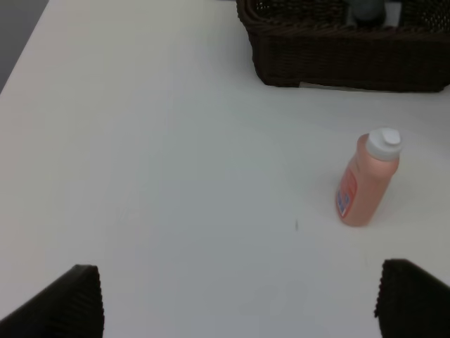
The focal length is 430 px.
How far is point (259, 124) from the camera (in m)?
0.494
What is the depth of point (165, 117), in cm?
49.8
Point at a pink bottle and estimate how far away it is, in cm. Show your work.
Pixel: (369, 180)
Edge pixels: (347, 166), (388, 184)
Size in pixels = √((388 − 347)² + (184 − 166)²) = 45 px
Physical size ≈ 3.7 cm
Distance from the camera = focal length × physical size / size in pixels = 430 × 3.7 / 45 = 35.4 cm
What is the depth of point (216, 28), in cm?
60.7
